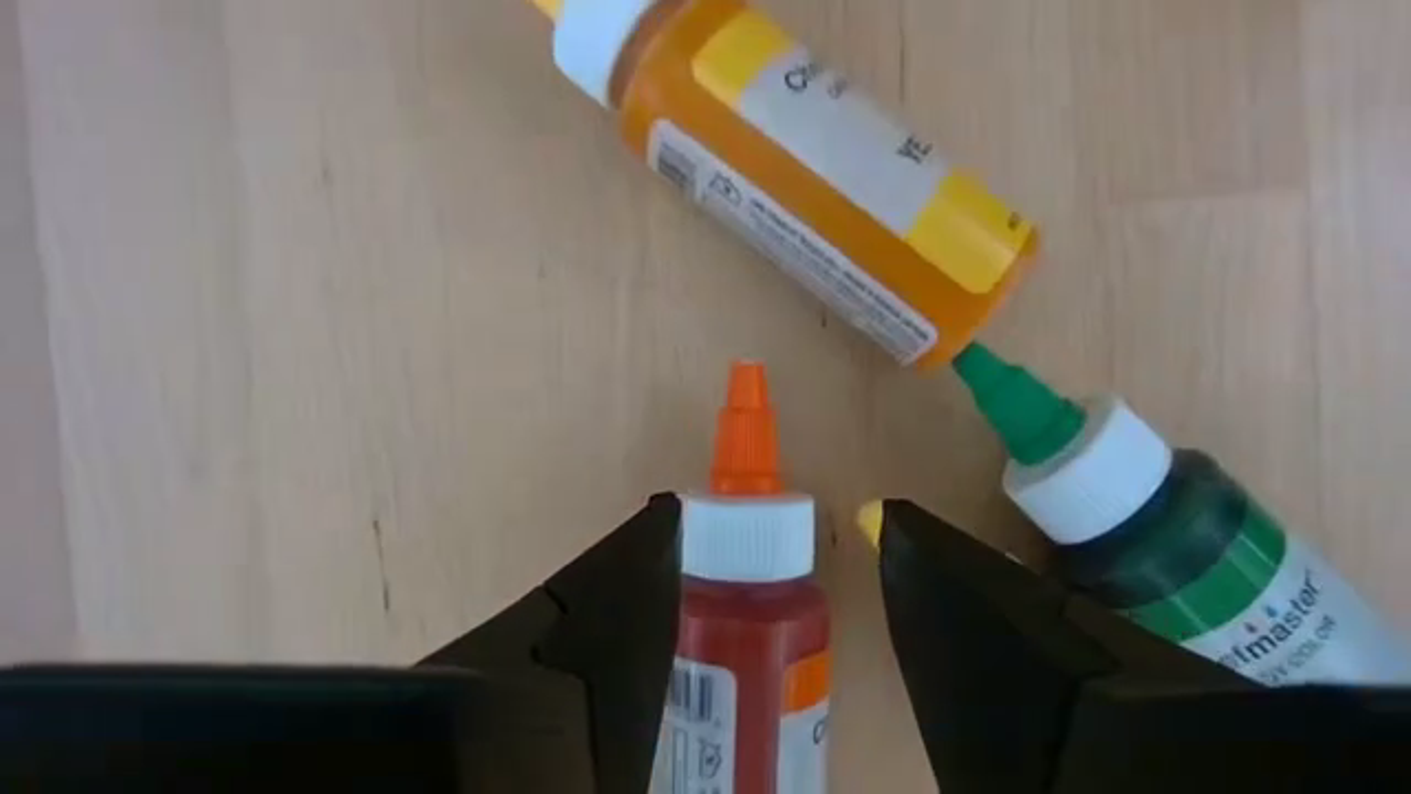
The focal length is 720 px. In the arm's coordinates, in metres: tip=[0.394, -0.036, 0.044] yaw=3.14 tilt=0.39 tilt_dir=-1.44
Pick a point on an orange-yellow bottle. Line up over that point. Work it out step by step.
Orange-yellow bottle: pixel (821, 177)
Spot straight below the gripper: (775, 515)
Offset right in the image ≈ 0.008 m
Offset up in the image ≈ 0.058 m
Image right, in the arm's axes = (cos(yaw), sin(yaw)) = (cos(3.14), sin(3.14)) = (-1.000, 0.002)
Image up, in the arm's axes = (-sin(yaw), cos(yaw)) = (-0.002, -1.000)
Move = offset right × image right + offset up × image up = 0.008 × (-1.000, 0.002) + 0.058 × (-0.002, -1.000) = (-0.008, -0.058) m
New position = tip + move = (0.394, -0.036) + (-0.008, -0.058) = (0.386, -0.094) m
Length of the move = √((-0.008)² + (-0.058)²) = 0.059 m
Already lined up (within 0.02 m)? 0.059 ≥ 0.02, so no
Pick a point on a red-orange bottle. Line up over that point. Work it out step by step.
Red-orange bottle: pixel (748, 642)
Spot straight below the gripper: (775, 515)
Offset right in the image ≈ -0.005 m
Offset up in the image ≈ -0.021 m
Image right, in the arm's axes = (cos(yaw), sin(yaw)) = (cos(3.14), sin(3.14)) = (-1.000, 0.002)
Image up, in the arm's axes = (-sin(yaw), cos(yaw)) = (-0.002, -1.000)
Move = offset right × image right + offset up × image up = -0.005 × (-1.000, 0.002) + (-0.021) × (-0.002, -1.000) = (0.005, 0.021) m
New position = tip + move = (0.394, -0.036) + (0.005, 0.021) = (0.399, -0.015) m
Length of the move = √(0.005² + 0.021²) = 0.022 m
Already lined up (within 0.02 m)? 0.022 ≥ 0.02, so no
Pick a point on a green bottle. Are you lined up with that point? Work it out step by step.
Green bottle: pixel (1169, 541)
Spot straight below the gripper: (775, 515)
Offset right in the image ≈ 0.069 m
Offset up in the image ≈ -0.005 m
Image right, in the arm's axes = (cos(yaw), sin(yaw)) = (cos(3.14), sin(3.14)) = (-1.000, 0.002)
Image up, in the arm's axes = (-sin(yaw), cos(yaw)) = (-0.002, -1.000)
Move = offset right × image right + offset up × image up = 0.069 × (-1.000, 0.002) + (-0.005) × (-0.002, -1.000) = (-0.069, 0.005) m
New position = tip + move = (0.394, -0.036) + (-0.069, 0.005) = (0.325, -0.031) m
Length of the move = √((-0.069)² + 0.005²) = 0.069 m
Lined up (within 0.02 m)? 0.069 ≥ 0.02, so no
